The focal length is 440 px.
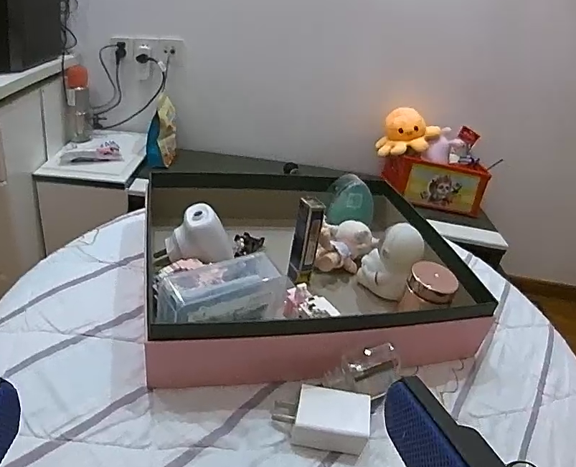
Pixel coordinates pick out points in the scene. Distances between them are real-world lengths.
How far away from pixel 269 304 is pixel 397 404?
0.23 meters

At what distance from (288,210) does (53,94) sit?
1.08 metres

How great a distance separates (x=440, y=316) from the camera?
0.32m

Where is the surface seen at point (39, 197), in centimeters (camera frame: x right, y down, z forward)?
(-73.7, -11.7, 117.5)

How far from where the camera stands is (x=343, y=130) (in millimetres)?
1496

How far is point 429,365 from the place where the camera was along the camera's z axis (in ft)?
1.14

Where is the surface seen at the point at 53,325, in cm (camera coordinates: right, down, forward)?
(-18.1, 7.2, 30.4)

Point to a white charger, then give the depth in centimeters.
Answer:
[331, 417], 26.5 centimeters

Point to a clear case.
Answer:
(215, 286)

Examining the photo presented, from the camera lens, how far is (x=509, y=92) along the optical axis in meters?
1.42

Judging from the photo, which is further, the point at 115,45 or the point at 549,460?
the point at 115,45

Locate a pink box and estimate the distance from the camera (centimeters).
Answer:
(316, 352), 30.0 centimeters

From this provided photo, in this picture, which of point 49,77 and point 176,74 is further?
point 176,74

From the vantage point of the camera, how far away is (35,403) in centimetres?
23.9

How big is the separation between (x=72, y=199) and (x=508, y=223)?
1630mm

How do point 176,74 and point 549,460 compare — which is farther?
point 176,74

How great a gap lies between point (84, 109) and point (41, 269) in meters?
1.14

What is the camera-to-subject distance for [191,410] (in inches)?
10.63

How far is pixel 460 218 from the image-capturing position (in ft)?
4.57

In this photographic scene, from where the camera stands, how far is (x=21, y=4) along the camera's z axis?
0.96 m
